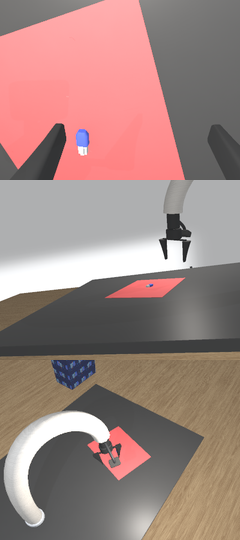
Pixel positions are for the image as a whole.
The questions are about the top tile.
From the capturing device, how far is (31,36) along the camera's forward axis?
0.21 metres

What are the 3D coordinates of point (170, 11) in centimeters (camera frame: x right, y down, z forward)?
(4.8, -7.4, 17.5)

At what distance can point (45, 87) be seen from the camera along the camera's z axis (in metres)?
0.24

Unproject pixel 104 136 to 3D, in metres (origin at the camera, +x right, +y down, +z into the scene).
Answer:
(-0.020, 0.061, 0.256)

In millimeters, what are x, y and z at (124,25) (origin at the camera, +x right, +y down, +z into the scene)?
(4, -64, 187)

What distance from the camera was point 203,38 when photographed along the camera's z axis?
0.591 ft

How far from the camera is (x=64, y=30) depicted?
20.1cm

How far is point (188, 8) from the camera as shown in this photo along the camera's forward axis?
17.1 cm

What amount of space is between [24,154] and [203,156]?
25.8cm

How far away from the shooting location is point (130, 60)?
0.20 metres

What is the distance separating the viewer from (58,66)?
0.22 meters

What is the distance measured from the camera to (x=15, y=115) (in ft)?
0.88

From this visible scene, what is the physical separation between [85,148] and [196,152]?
14.4cm

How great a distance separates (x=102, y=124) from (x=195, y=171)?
0.454 feet

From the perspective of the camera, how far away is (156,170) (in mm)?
266
